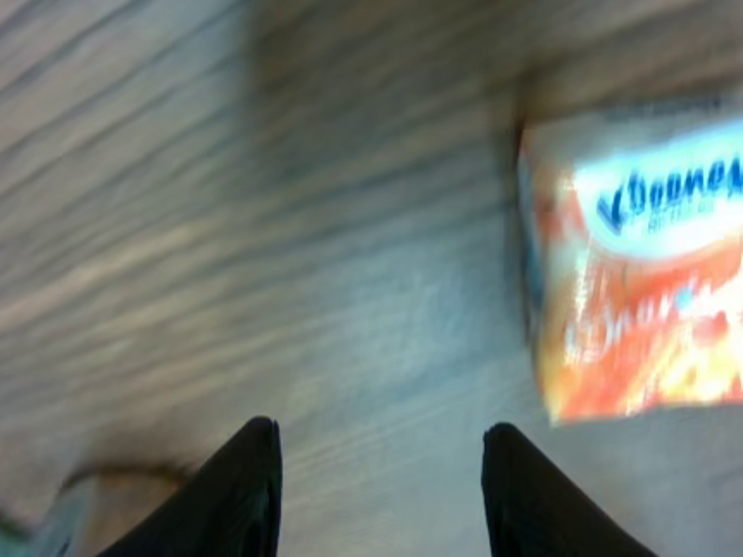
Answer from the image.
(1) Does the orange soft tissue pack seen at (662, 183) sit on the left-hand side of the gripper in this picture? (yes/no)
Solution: no
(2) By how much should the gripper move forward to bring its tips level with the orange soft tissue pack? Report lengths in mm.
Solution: about 33 millimeters
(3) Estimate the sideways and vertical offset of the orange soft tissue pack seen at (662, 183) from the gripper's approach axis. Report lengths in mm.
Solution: right 54 millimeters, then up 36 millimeters
